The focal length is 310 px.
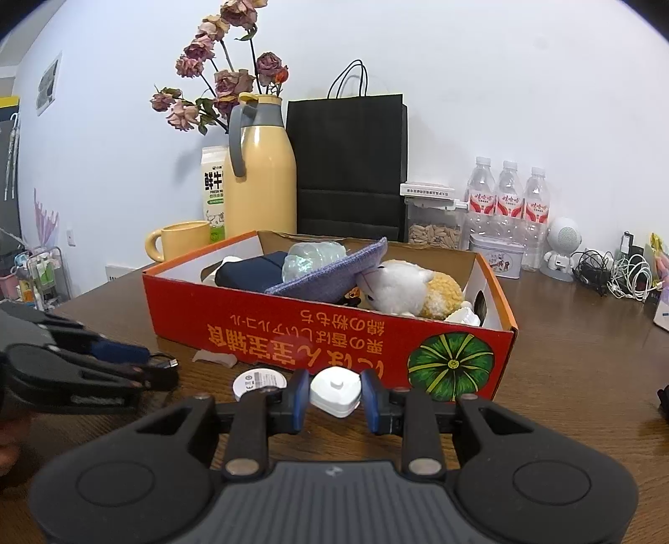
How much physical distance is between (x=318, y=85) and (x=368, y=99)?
0.658 ft

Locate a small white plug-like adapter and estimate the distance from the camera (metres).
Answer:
[335,391], 0.134 metres

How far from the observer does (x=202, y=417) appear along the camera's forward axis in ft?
0.244

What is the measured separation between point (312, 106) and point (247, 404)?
64.5 centimetres

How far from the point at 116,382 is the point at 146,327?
20.4cm

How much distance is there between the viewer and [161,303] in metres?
0.269

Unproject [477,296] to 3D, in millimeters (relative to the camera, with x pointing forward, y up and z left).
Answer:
(317, 6, -155)

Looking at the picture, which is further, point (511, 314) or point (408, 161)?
point (408, 161)

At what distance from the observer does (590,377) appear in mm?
232

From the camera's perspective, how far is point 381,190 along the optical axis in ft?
1.850

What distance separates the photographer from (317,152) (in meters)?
0.591

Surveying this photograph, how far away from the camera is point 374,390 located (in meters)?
0.111

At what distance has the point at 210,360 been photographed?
0.259m

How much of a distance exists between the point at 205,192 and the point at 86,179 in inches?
38.70

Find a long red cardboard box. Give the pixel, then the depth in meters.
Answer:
(318, 335), 0.221 meters

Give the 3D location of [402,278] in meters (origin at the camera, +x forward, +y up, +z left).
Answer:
(0.252, 0.019, -0.055)

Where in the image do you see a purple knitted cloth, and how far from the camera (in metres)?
(335, 276), 0.232 metres

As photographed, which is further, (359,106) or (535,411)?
(359,106)

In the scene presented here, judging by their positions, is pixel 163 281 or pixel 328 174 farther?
pixel 328 174

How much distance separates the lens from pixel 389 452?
178mm
